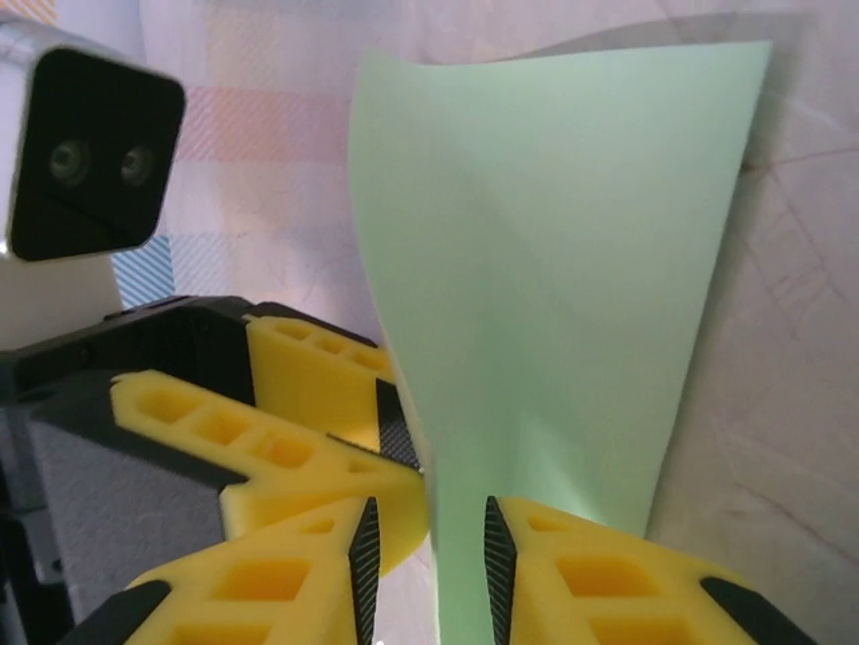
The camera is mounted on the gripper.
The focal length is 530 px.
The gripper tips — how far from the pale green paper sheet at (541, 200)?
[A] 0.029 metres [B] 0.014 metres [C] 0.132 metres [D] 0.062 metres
[D]
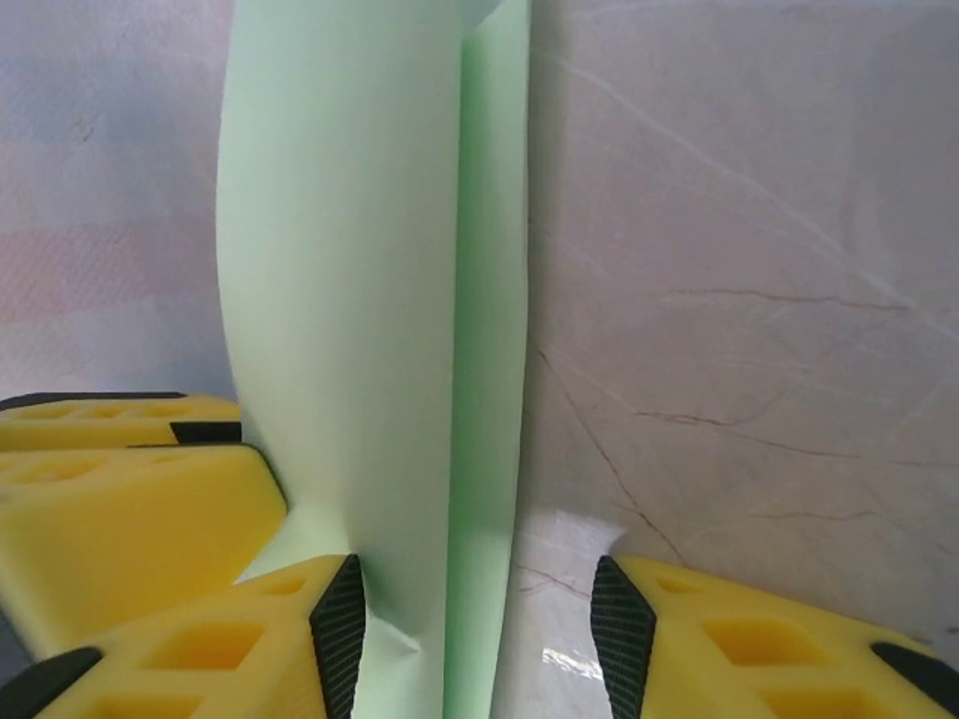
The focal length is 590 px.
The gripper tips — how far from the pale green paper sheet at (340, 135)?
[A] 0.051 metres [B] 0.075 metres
[B]
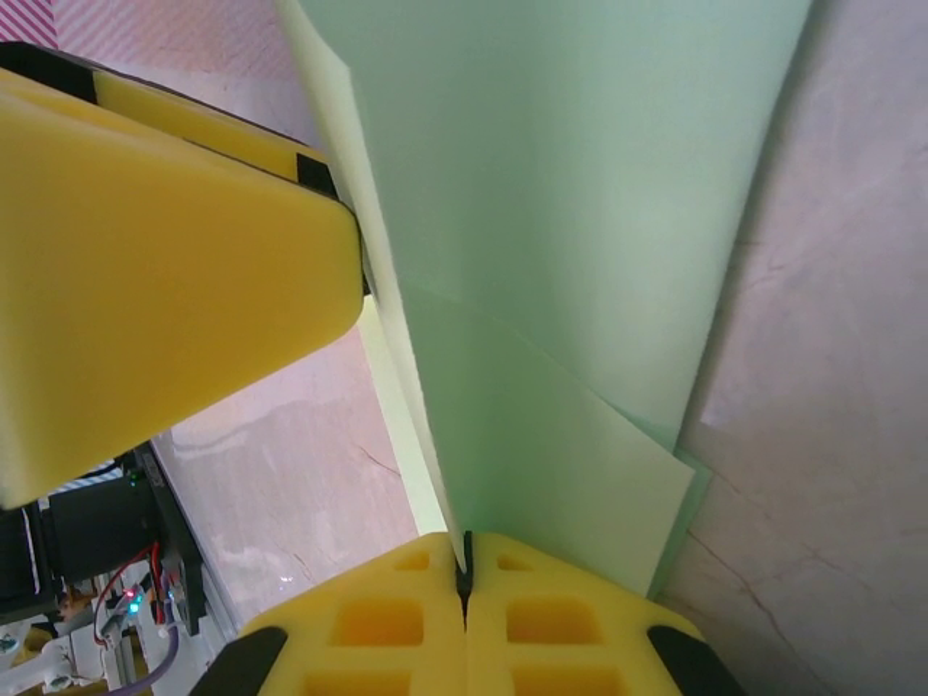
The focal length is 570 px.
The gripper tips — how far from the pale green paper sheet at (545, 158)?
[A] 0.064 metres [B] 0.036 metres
[A]
